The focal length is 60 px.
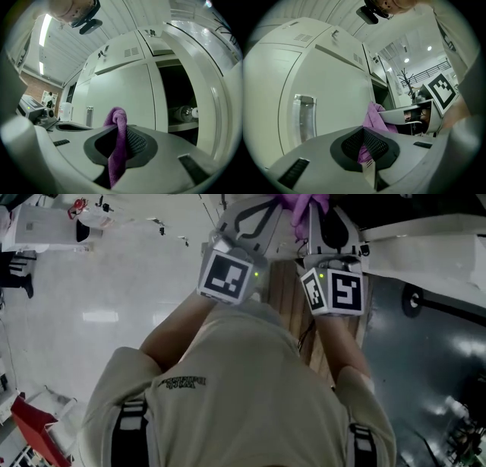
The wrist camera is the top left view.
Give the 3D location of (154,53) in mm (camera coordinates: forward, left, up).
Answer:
(161, -117, 155)

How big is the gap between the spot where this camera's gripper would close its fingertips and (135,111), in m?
0.063

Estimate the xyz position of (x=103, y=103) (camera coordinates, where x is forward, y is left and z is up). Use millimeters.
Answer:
(198, 65, -25)

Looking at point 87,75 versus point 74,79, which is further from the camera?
point 74,79

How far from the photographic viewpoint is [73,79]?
2328mm

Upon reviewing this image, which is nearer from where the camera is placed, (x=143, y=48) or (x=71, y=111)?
(x=143, y=48)

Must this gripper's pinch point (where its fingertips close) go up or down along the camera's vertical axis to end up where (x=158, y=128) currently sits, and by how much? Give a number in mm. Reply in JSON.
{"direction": "down", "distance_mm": 25}

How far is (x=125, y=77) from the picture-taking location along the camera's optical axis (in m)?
0.194

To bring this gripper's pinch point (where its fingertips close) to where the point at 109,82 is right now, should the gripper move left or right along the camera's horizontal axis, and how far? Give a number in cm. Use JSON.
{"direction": "left", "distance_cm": 3.9}

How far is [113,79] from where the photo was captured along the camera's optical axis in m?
0.216

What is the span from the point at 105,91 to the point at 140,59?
0.183 meters

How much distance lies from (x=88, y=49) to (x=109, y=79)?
2.009 meters

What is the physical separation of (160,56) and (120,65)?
16.0 cm

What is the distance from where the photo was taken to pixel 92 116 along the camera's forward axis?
0.200 m

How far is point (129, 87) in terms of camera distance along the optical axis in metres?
0.177

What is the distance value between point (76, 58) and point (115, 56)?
2.357m

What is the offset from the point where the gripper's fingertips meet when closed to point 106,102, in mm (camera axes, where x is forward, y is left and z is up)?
(88, 47, 30)

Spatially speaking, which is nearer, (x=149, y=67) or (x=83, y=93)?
(x=149, y=67)

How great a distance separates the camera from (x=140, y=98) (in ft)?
0.507

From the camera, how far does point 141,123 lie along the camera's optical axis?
5.24 inches

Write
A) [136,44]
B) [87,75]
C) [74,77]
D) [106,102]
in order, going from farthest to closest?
1. [74,77]
2. [87,75]
3. [136,44]
4. [106,102]

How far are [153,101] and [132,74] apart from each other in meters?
0.109

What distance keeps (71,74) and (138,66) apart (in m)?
3.482

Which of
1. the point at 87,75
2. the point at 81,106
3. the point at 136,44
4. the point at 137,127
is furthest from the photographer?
the point at 87,75

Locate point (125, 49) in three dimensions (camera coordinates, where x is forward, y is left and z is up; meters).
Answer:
(0.248, -0.019, 0.243)

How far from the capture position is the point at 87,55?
1.500 m

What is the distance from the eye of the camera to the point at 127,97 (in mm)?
170
